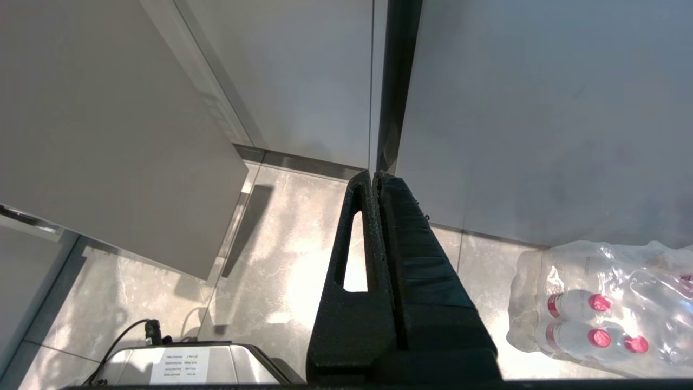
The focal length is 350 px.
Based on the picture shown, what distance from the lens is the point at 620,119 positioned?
0.382m

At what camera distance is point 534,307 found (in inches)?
31.60

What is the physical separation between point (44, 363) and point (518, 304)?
44.75 inches

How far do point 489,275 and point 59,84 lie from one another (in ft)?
2.813

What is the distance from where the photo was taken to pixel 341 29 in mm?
471

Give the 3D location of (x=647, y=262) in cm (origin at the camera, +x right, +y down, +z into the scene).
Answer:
(55.3, 12.3, 63.0)

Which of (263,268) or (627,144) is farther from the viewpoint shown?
(263,268)

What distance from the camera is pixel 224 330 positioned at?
0.808 meters

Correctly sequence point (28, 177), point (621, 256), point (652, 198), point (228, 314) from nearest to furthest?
point (28, 177) < point (652, 198) < point (621, 256) < point (228, 314)

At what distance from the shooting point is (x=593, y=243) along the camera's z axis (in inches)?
26.72

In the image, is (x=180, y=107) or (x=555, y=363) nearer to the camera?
(x=180, y=107)

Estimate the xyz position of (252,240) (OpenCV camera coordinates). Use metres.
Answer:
(-0.238, 0.110, 0.868)

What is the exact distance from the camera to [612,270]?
64.4 centimetres

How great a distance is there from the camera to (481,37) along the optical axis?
1.109 ft

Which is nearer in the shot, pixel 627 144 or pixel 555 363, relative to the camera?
pixel 627 144

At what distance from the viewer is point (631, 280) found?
62.4cm

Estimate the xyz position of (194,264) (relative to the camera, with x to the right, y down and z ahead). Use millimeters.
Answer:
(-314, 141, 713)

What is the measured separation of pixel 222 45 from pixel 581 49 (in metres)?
0.500

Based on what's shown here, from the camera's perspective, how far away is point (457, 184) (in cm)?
63.2

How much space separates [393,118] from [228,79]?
1.102 ft

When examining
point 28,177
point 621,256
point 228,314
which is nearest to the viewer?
point 28,177

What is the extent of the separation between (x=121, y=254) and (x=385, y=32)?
82.7cm

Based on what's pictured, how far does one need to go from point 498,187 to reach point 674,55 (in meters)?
0.324
